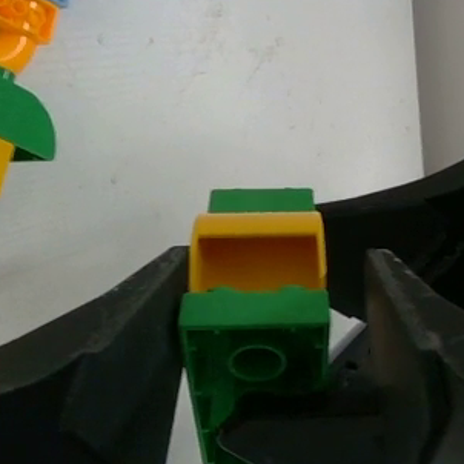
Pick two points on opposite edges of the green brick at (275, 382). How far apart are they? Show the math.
Physical span: about 3.1 cm
Opposite edges: (189, 384), (324, 381)
Span in the image = sqrt((324 - 189)^2 + (384 - 381)^2) = 135 px
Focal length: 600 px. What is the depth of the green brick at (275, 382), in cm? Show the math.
Distance from the camera = focal length * physical span / span in the image = 600 * 3.1 / 135 = 13.8 cm
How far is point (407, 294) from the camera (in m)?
0.110
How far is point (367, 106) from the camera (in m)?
0.538
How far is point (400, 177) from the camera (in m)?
0.613
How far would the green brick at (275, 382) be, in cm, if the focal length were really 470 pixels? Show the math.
Distance from the camera = focal length * physical span / span in the image = 470 * 3.1 / 135 = 10.8 cm
